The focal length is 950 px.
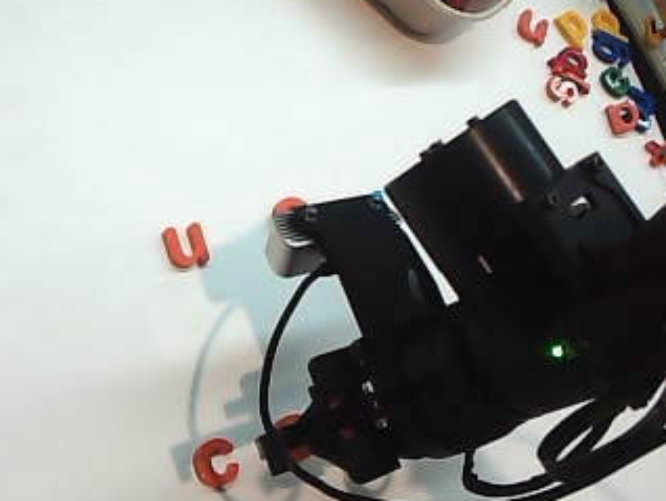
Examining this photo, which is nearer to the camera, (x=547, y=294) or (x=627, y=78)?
(x=547, y=294)

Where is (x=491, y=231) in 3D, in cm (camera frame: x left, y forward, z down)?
(-5.6, 34.2, -0.7)

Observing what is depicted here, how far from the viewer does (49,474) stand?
0.447 m

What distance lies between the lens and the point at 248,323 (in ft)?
1.717

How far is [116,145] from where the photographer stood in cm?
52.4

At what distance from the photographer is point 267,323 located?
20.82 inches

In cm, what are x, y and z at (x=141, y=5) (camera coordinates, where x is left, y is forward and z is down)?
(11.6, 56.5, -14.8)

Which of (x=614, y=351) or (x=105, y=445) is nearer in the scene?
(x=614, y=351)

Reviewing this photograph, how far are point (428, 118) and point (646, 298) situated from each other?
0.355 metres

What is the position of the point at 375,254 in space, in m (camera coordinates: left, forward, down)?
(-0.020, 0.442, 0.002)

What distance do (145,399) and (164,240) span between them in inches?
3.50

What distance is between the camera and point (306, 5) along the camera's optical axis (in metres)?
0.625

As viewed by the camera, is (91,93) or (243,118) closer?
(91,93)

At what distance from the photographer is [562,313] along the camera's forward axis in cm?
33.3

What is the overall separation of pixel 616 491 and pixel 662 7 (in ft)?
1.245

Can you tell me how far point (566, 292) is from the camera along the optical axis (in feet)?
1.085

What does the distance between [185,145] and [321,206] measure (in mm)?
125

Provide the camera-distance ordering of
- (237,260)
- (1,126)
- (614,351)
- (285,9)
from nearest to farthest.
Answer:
(614,351)
(1,126)
(237,260)
(285,9)

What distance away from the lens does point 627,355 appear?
1.023 ft

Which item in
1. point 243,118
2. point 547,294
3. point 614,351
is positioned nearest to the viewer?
point 614,351

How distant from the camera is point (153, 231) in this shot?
1.696 ft

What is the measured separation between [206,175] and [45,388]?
0.155 m

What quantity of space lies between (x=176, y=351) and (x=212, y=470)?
0.211 ft
